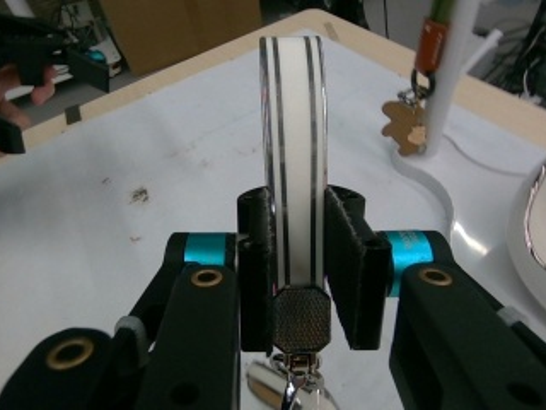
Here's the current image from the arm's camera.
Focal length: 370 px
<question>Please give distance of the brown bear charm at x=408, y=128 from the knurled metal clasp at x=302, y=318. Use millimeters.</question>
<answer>274 mm</answer>
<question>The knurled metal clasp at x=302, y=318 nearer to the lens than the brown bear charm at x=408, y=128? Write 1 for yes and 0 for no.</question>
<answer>1</answer>
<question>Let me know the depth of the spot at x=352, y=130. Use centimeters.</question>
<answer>39.9 cm</answer>
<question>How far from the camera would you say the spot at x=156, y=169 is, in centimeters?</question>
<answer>39.5 cm</answer>
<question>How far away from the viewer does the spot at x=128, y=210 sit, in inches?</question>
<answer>14.2 in</answer>
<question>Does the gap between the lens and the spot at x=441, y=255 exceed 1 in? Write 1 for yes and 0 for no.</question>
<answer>1</answer>
